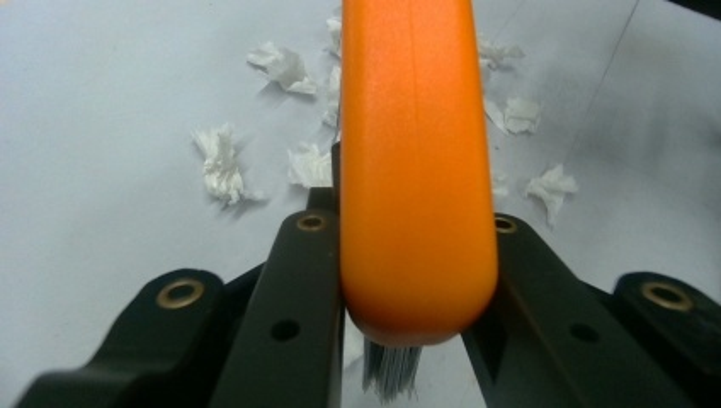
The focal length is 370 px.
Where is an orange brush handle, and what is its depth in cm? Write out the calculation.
Pixel: (419, 267)
Edges: (342, 173), (488, 173)
Size in pixels = 488 - 342 = 146 px
Actual size ~ 2.8 cm
Depth = focal length * actual size / size in pixels = 370 * 2.8 / 146 = 7.1 cm
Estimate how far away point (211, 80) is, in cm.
24.6
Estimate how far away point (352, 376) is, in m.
0.17
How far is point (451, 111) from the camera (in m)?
0.07
